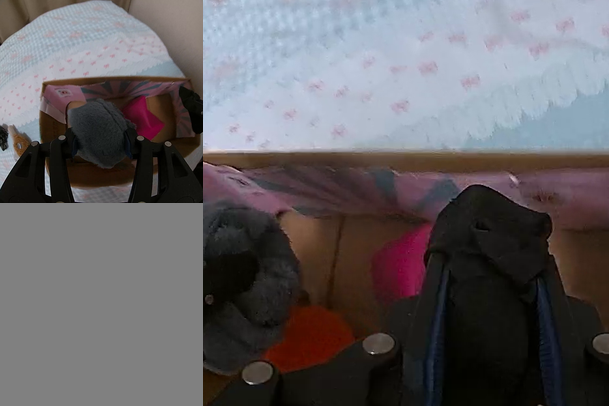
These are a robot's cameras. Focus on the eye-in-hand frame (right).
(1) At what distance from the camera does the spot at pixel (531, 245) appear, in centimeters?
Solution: 10.7 centimeters
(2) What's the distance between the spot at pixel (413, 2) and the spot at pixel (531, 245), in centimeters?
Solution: 32.6 centimeters
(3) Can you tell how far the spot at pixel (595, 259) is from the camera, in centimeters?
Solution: 21.3 centimeters
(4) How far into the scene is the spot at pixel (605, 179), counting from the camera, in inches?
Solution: 6.0 inches
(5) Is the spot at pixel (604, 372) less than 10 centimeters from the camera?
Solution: yes
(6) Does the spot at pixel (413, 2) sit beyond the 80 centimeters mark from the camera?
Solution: no
